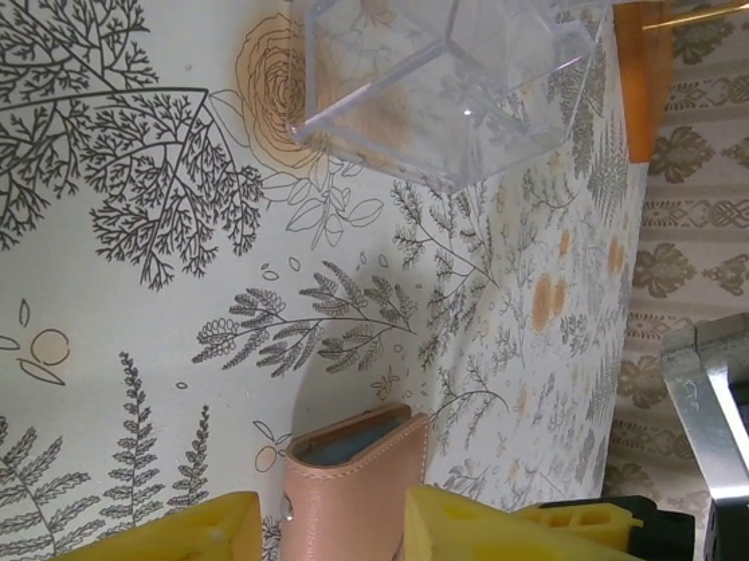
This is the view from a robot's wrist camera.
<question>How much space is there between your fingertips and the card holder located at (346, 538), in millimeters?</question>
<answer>72 mm</answer>
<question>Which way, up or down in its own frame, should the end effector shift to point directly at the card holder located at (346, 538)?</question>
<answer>down</answer>
